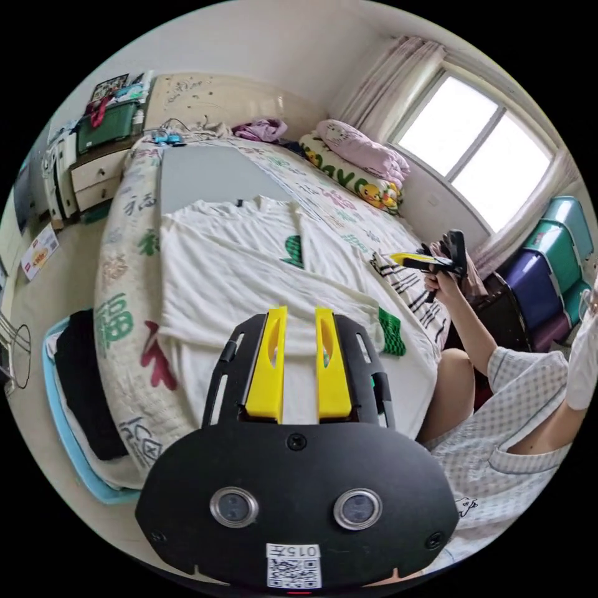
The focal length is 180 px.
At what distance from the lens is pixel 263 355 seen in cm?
8.3

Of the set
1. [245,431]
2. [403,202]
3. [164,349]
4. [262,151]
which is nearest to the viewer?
[245,431]

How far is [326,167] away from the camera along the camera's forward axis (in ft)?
3.798

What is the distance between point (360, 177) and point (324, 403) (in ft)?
4.741

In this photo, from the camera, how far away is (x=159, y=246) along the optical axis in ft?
0.953

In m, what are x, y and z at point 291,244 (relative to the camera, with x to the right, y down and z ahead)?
(-0.026, -0.156, 0.437)

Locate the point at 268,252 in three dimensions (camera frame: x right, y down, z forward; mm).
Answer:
(-77, -119, 385)

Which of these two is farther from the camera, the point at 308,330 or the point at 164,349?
the point at 308,330

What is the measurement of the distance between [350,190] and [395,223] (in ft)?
1.462

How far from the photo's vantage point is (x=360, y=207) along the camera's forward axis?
95.8 cm

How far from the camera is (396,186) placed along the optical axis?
110.6cm

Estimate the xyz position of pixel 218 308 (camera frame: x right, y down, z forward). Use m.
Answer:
(-0.136, 0.005, 0.267)

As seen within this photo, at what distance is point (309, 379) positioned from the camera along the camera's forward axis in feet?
0.864

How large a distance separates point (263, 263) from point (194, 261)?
5.48 inches

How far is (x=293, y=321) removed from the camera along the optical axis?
30.8 centimetres

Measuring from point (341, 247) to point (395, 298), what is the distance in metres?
0.229

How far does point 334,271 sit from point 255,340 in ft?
1.261

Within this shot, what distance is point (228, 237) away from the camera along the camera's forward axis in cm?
36.1

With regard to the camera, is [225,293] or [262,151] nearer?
[225,293]

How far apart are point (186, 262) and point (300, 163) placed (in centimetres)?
130.1

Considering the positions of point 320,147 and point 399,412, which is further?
point 320,147

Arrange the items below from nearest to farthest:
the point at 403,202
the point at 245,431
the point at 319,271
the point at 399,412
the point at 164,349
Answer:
1. the point at 245,431
2. the point at 164,349
3. the point at 399,412
4. the point at 319,271
5. the point at 403,202

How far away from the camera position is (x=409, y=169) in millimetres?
1201
